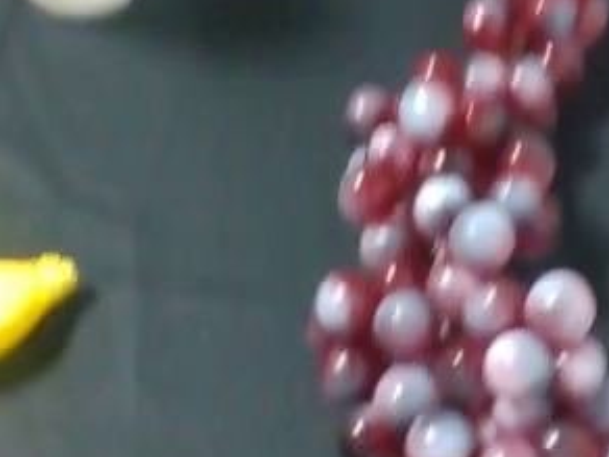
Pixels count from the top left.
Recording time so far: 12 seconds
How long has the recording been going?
The recording has been going for 12 seconds.
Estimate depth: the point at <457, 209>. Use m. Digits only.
0.379
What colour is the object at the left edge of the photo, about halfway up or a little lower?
It is bright yellow.
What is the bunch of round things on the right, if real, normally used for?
Grapes are normally eaten as a fruit or made into juice or wine.
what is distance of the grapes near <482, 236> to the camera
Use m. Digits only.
0.366
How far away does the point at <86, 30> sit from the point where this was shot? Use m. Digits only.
0.501
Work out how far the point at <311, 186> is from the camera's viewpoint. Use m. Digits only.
0.455
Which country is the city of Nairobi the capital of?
Kenya
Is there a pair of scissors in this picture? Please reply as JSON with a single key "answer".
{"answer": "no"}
